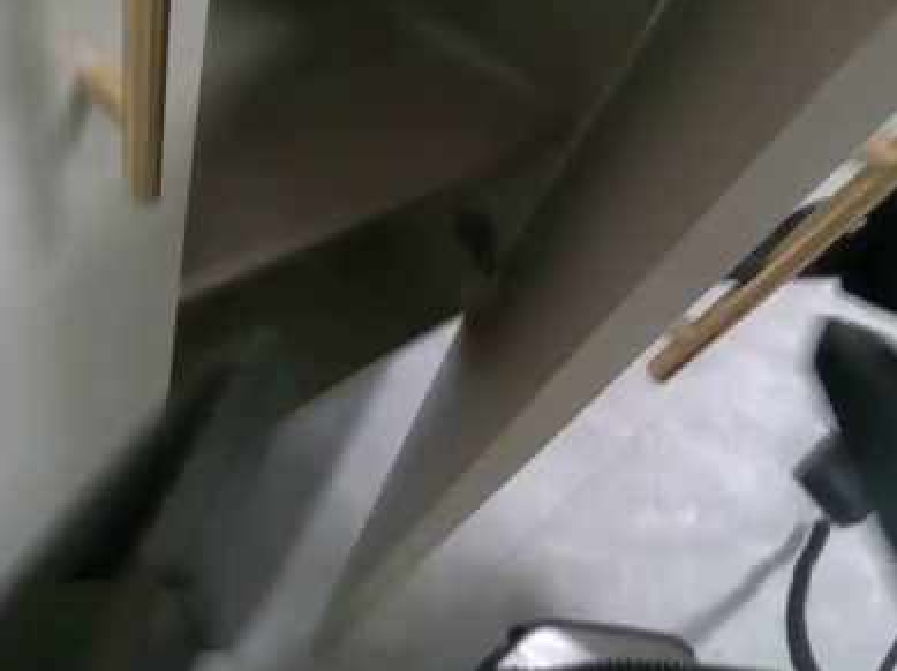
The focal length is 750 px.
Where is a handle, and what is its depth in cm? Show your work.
Pixel: (125, 93)
Opposite edges: (81, 75), (164, 78)
Size in pixels = √((164 − 81)² + (78 − 75)²) = 83 px
True size ≈ 2.5 cm
Distance from the camera = focal length × true size ÷ size in pixels = 750 × 2.5 ÷ 83 = 22.6 cm
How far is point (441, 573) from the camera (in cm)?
81.2
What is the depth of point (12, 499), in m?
0.417
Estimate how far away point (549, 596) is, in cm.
85.3
